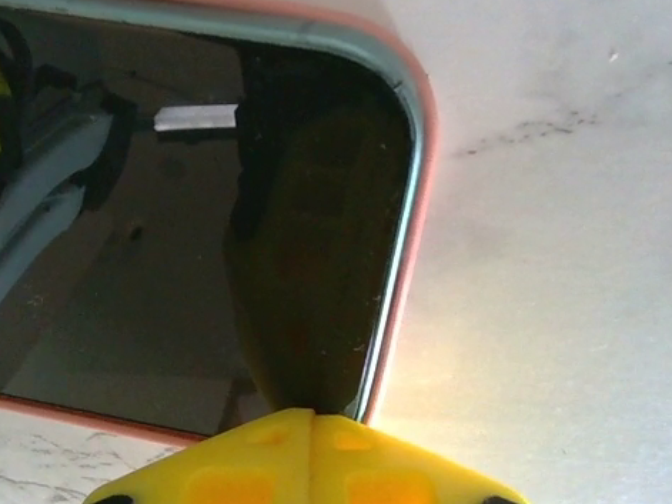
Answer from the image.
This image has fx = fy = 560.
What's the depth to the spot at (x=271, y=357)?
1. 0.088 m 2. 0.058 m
1
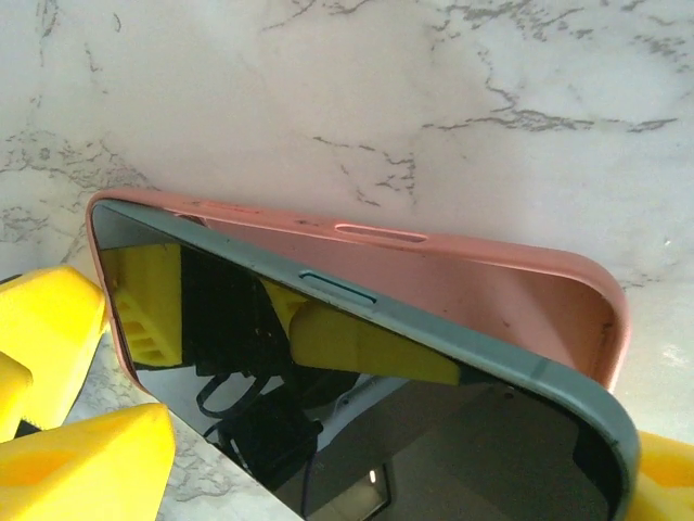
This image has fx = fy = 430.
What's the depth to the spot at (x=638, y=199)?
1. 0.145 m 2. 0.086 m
2
